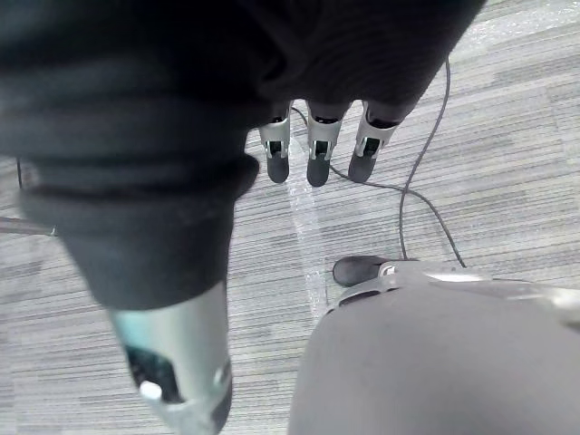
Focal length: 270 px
**Question:** Say the depth of pixel [332, 136]. Give it in metres. Round it.
**Answer:** Roughly 0.16 metres.

**Question:** What's the distance to pixel [33, 283] from the camera position (metres)? Round it.
**Answer:** Roughly 0.79 metres.

**Question:** Which is closer to the camera if you compare pixel [476, 82] and pixel [221, 50]?
**Answer:** Pixel [221, 50].

**Question:** For this image, determine the depth of pixel [329, 291]. Give it in metres. Round it.
**Answer:** Roughly 0.63 metres.

**Question:** In this image, is pixel [215, 363] over 0.039 metres away from the camera?
**Answer:** Yep.

**Question:** camera to pixel [263, 344] distance pls
Give it in metres. Round it.
**Answer:** Roughly 0.64 metres.

